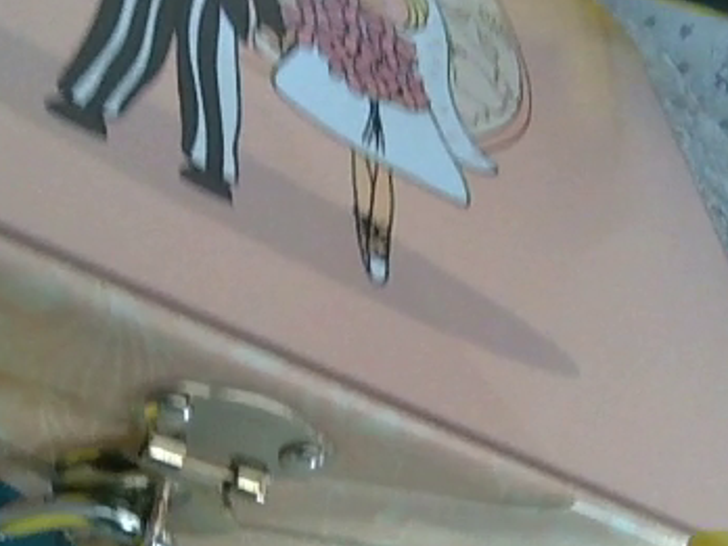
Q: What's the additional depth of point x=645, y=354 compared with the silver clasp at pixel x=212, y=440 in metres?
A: 0.050
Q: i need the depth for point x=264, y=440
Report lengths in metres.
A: 0.088
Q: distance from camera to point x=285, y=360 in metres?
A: 0.081
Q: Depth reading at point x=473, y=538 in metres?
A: 0.111
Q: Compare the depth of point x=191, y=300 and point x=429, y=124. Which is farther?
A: point x=429, y=124
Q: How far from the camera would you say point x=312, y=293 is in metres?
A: 0.088
